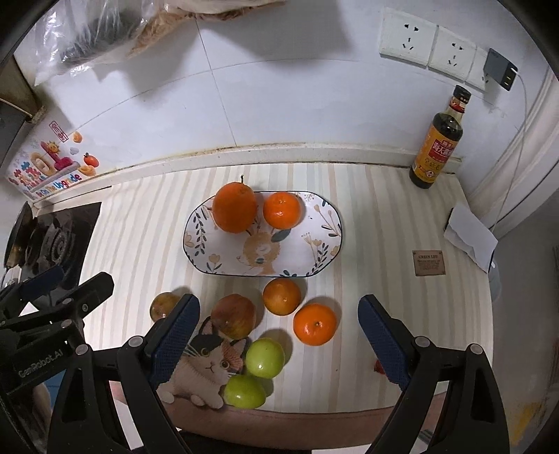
1. Which has the lower depth value, the plate at (325, 240) or the point at (180, 218)?
The plate at (325, 240)
2. Which has the lower depth value, the point at (314, 141) or the bottle at (436, 139)?
The bottle at (436, 139)
3. Which has the lower depth value, the point at (311, 413) or the point at (233, 95)?
The point at (311, 413)
4. How much distance lies between the bottle at (436, 139) and the point at (314, 141), point to point? Answer in inches.
9.8 inches
5. Find the depth of the point at (239, 226). Answer in inches.
13.5 inches
6. Find the depth of the point at (133, 88). Answer in inches.
10.2 inches
7. Not the pixel distance, the real one: how far is the point at (180, 218) from the plate at (325, 240)? Answer in inches.
11.6 inches
8. How far off is the point at (154, 87) from whoever took this picture? Answer in inches.
10.7 inches
